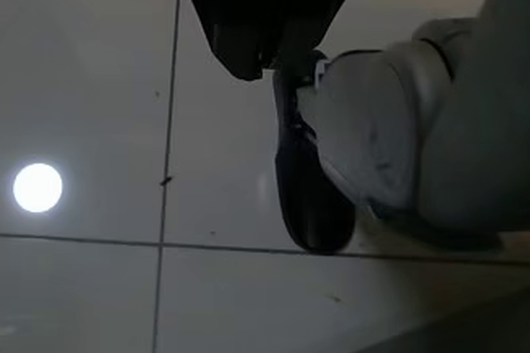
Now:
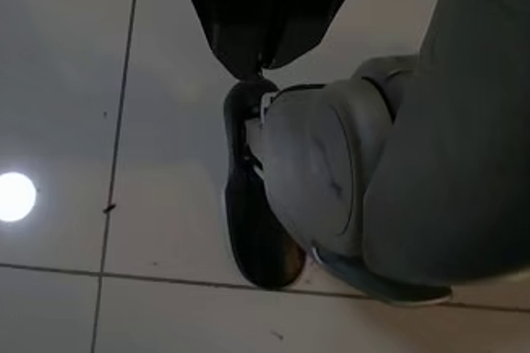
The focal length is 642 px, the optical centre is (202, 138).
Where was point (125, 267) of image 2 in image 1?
[184, 237]
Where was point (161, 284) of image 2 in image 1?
[218, 252]
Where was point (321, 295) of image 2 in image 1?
[372, 257]
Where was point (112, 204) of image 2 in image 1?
[168, 177]
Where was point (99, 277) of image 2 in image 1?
[159, 247]
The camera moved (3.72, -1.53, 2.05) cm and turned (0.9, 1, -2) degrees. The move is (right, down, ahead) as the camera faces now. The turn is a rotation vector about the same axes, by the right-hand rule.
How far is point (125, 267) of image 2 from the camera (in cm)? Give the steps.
Match in image 1: (184, 237)
Lens distortion: small
Corrected for the turn = (184, 237) rotated by (-0.9, -1, 2) degrees = (169, 247)
Parallax in x = 169 − 125 = 44 px
Pixels from centre = 169 − 202 = -33 px
Depth = (focal length × move right − pixels from centre × move ahead) / parallax = (642 × 3.72 − (-33) × 2.05) / 44 = (2388.24 − (-67.65)) / 44 = 2455.89 / 44 = 55.8 cm
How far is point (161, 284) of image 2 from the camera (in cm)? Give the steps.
Match in image 1: (218, 252)
Lens distortion: small
Corrected for the turn = (218, 252) rotated by (-0.9, -1, 2) degrees = (203, 263)
Parallax in x = 203 − 161 = 42 px
Pixels from centre = 203 − 202 = 1 px
Depth = (focal length × move right − pixels from centre × move ahead) / parallax = (642 × 3.72 − 1 × 2.05) / 42 = (2388.24 − 2.05) / 42 = 2386.19 / 42 = 56.8 cm
